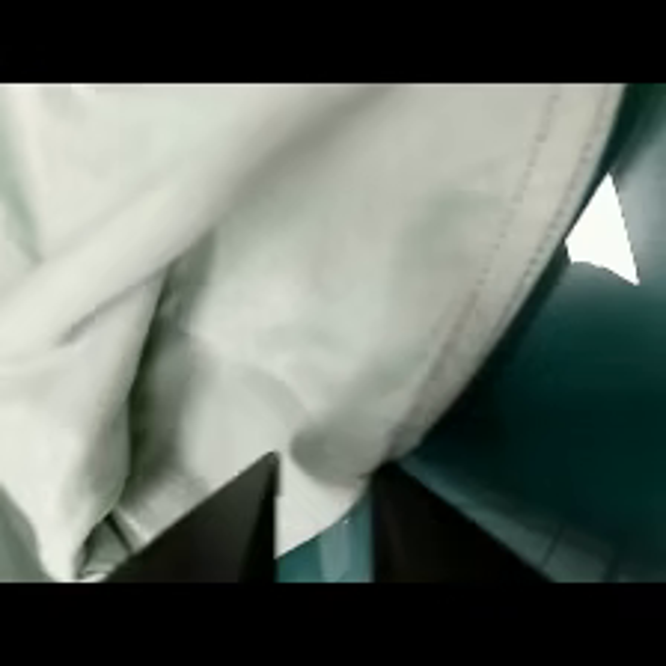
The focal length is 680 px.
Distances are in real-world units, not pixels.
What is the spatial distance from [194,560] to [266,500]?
33 millimetres

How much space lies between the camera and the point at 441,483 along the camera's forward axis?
0.473 ft

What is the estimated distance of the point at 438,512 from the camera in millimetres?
131

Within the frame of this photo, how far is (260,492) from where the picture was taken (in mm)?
139

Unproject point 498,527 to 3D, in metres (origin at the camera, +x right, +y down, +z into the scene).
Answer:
(0.043, 0.032, 0.139)

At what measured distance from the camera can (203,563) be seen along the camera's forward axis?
0.108 metres

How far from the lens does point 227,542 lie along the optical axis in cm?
11.6

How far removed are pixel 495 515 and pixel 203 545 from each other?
6.1 cm

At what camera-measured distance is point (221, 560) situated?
0.110m

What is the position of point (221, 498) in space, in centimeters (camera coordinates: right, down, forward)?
(-1.4, 2.6, 13.6)

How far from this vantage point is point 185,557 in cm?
11.0

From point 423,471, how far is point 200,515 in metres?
0.048

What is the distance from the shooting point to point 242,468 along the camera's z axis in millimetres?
174

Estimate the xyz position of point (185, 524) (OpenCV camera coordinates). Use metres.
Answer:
(-0.019, 0.028, 0.122)

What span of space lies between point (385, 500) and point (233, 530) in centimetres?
4.1

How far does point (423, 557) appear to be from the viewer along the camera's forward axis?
12.0cm
